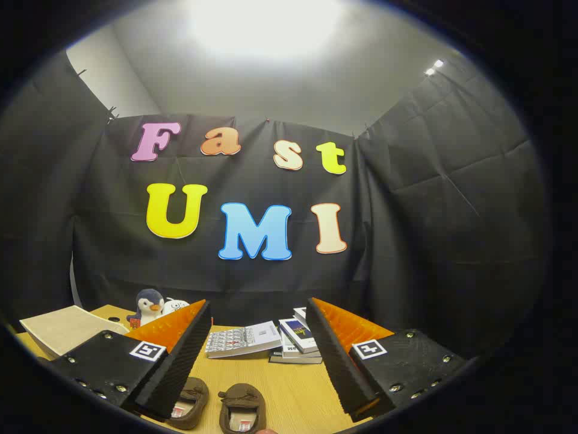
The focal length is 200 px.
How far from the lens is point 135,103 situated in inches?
51.09

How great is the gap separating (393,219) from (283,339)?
2.587 ft

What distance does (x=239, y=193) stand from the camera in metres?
0.98

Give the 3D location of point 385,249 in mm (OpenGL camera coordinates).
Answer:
(475, -175, -875)

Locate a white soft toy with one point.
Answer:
[176, 305]

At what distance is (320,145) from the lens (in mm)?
1180

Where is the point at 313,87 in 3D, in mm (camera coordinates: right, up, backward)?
(365, 1724, -1815)

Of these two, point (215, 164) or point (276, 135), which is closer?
point (215, 164)

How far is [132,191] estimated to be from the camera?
801 mm

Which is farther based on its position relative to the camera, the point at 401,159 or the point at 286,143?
the point at 286,143

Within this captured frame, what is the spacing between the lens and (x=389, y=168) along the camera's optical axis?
3.107 feet

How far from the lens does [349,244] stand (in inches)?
41.12

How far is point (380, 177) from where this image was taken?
1005 millimetres

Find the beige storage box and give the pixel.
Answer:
[64, 328]

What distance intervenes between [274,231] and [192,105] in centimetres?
232.7

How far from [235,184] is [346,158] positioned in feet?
2.35

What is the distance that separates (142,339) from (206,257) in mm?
870

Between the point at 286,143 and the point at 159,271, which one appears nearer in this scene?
the point at 159,271

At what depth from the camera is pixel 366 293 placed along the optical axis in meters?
0.91

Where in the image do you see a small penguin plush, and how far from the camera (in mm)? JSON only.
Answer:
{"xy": [147, 305], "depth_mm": 442}

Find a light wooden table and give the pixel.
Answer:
[291,392]
